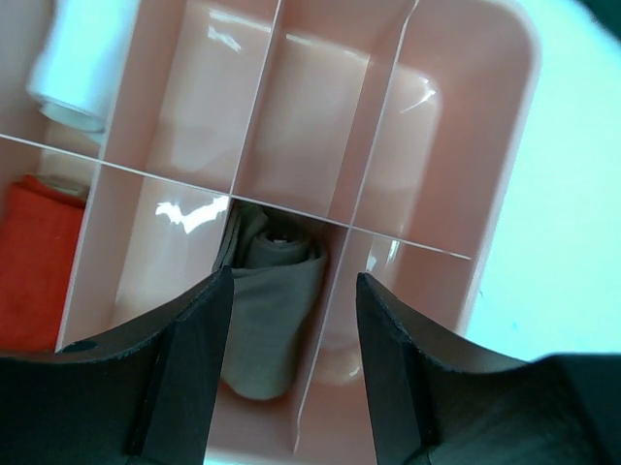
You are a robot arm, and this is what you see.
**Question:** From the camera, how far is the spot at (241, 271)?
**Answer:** Its depth is about 0.190 metres.

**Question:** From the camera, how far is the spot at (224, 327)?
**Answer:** Its depth is about 0.135 metres.

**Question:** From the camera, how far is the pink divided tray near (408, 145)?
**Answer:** Its depth is about 0.251 metres.

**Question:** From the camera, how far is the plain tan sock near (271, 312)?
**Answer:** Its depth is about 0.190 metres.

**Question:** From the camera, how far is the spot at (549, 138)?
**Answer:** Its depth is about 0.265 metres.

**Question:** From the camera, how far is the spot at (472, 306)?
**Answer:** Its depth is about 0.181 metres.

